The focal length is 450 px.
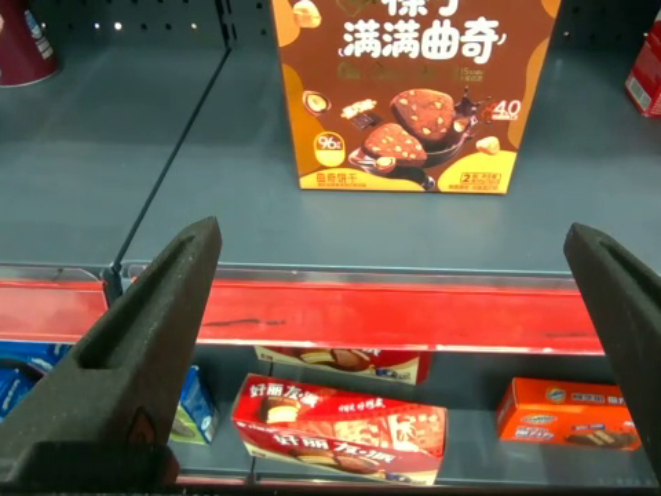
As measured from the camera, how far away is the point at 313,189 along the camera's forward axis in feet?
1.006

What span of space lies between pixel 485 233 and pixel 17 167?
33.9cm

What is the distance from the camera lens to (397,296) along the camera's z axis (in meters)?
0.252

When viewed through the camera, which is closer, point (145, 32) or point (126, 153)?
point (126, 153)

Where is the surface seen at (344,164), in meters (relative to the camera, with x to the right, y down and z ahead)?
(0.010, -0.053, 0.285)

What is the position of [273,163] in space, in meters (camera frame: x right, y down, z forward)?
(-0.040, -0.061, 0.331)

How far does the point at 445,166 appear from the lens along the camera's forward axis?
0.276 m

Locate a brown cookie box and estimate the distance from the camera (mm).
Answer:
(406,95), 244 mm

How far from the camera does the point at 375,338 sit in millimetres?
263

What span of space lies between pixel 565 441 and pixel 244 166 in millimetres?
538

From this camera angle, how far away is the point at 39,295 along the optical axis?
0.279 m

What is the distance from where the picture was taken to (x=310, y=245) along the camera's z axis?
10.67 inches

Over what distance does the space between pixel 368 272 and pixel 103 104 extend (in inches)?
11.82

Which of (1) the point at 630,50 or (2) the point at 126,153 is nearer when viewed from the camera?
(2) the point at 126,153

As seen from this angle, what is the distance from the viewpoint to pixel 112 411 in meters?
0.070

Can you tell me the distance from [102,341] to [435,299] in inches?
7.63

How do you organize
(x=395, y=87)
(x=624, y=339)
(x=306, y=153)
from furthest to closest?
(x=306, y=153) → (x=395, y=87) → (x=624, y=339)

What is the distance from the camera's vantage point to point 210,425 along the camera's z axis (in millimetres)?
621
